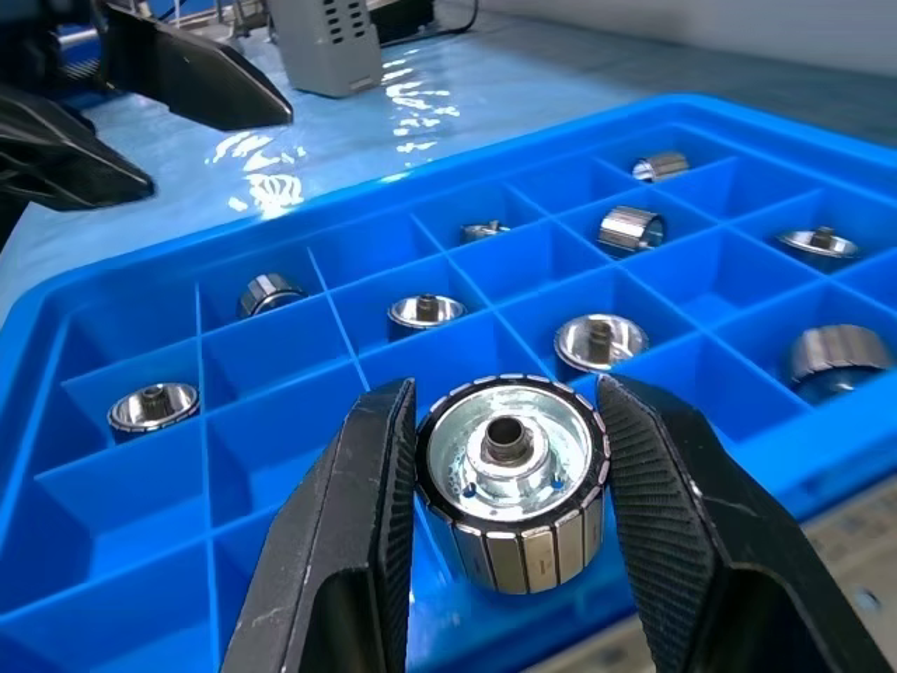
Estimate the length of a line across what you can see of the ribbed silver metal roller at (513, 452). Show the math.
Actual span ≈ 4.1 cm
Opposite edges: (513, 375), (513, 593)
Apparent span = 593 − 375 = 218 px
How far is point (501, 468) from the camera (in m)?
0.10
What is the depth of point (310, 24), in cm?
61.7
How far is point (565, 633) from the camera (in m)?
0.12
